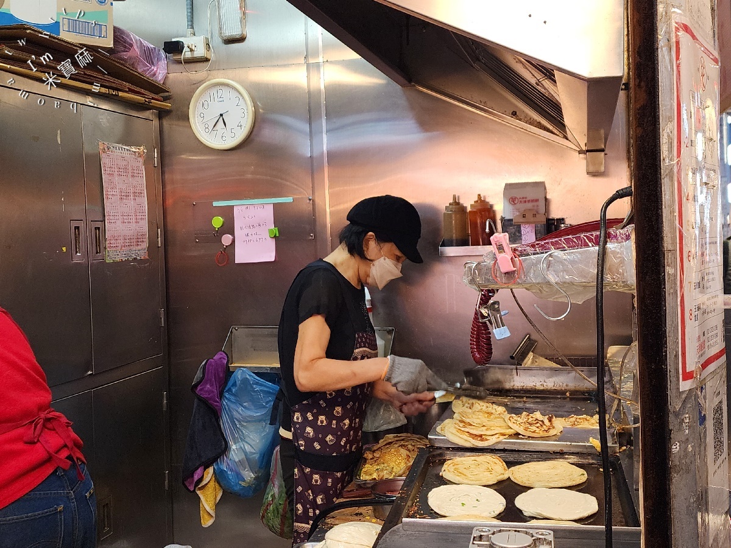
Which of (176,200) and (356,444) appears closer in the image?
(356,444)

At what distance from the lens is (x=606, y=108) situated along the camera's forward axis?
63.0 inches

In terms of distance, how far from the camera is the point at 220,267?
3801 millimetres

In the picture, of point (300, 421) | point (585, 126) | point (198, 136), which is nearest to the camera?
point (585, 126)

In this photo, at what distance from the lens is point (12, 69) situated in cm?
280

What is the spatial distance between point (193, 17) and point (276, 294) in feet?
5.51

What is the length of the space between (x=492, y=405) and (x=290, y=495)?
0.95m

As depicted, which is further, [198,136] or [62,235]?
[198,136]

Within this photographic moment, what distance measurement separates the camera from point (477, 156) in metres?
3.42

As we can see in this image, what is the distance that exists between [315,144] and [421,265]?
912mm

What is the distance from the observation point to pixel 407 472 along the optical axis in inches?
89.7

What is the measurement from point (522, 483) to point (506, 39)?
132 centimetres

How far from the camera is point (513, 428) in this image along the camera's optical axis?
2.27 metres

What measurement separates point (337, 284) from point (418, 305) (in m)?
1.06

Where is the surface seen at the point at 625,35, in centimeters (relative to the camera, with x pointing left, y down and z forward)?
(-45, -41, 112)

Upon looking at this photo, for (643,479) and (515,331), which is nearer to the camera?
(643,479)

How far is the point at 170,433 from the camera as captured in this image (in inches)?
152

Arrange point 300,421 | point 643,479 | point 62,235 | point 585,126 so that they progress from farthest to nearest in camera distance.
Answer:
1. point 62,235
2. point 300,421
3. point 585,126
4. point 643,479

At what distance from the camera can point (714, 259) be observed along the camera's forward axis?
76cm

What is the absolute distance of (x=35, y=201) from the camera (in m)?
2.95

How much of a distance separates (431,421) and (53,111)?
2398 millimetres

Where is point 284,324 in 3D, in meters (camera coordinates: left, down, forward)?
(0.33, 0.20, 2.60)

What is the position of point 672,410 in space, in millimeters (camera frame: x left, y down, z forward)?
(-318, 142, 669)
